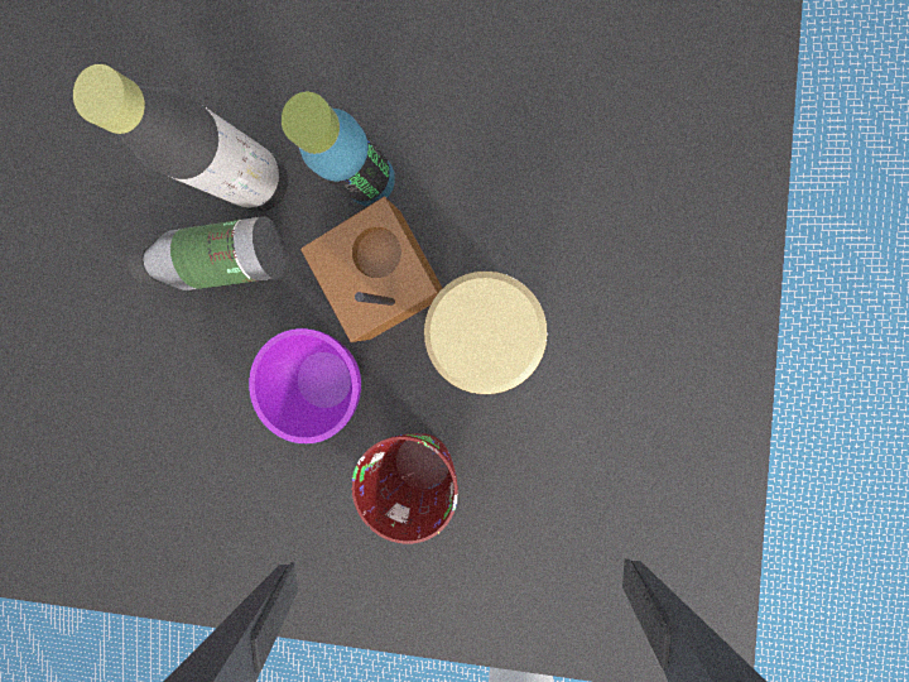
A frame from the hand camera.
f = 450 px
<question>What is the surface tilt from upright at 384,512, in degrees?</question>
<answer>11</answer>
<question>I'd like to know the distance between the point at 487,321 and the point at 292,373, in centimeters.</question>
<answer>20.7</answer>
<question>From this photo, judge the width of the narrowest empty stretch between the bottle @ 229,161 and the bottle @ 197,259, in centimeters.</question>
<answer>1.2</answer>
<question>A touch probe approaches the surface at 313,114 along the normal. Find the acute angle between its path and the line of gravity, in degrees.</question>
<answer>0</answer>
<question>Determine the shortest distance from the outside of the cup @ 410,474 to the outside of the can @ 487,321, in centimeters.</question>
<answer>5.5</answer>
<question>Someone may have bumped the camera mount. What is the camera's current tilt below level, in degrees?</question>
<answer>82</answer>
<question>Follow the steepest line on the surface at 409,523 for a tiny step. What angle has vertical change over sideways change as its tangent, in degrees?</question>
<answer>79</answer>
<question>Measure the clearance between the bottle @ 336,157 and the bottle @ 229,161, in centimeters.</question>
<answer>5.0</answer>
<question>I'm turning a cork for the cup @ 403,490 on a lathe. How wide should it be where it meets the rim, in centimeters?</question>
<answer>7.1</answer>
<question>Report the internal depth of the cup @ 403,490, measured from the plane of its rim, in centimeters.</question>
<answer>6.1</answer>
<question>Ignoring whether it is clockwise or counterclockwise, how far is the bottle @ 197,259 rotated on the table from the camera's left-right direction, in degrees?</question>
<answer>6</answer>
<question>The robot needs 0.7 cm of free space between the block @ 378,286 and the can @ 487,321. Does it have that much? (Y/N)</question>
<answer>Y</answer>
